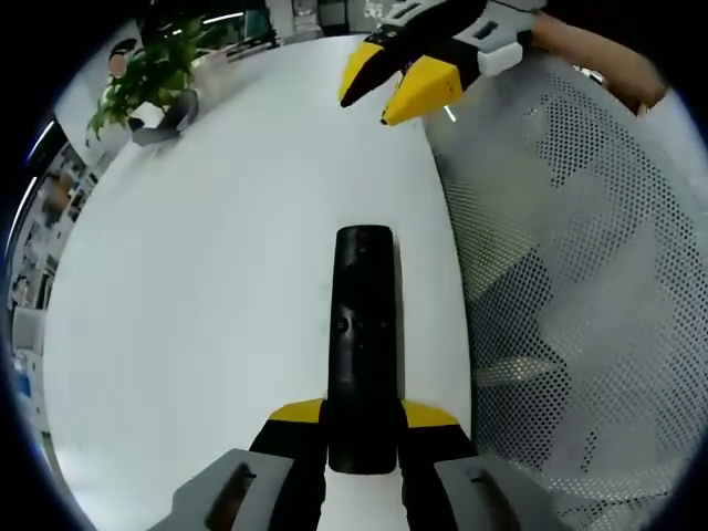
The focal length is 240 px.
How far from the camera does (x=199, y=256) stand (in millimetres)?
171

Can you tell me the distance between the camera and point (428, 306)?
0.482ft

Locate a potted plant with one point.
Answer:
(144,66)

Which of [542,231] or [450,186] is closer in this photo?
[542,231]

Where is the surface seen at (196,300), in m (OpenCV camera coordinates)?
(-0.139, 0.012, 0.155)

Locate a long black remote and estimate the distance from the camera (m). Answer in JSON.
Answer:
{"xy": [363, 332], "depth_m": 0.120}

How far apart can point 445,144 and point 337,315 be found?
198 millimetres

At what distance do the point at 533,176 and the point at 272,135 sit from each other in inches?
11.22

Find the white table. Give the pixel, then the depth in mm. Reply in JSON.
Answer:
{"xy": [221, 277], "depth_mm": 162}

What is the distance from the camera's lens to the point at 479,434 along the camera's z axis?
11.8 centimetres

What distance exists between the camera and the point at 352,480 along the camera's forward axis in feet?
0.349

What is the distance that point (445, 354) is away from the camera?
0.135 meters

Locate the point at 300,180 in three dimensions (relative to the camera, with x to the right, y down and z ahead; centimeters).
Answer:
(-6.1, -9.7, 19.5)

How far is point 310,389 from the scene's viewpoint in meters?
0.130

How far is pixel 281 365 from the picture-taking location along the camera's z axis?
0.136 m

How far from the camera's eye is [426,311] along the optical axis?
14.6 centimetres

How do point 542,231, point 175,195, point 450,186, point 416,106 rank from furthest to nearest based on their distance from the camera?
point 175,195 > point 450,186 > point 542,231 > point 416,106

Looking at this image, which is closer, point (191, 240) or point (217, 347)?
point (217, 347)

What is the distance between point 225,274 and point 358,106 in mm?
272

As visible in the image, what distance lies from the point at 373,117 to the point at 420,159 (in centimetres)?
10.3
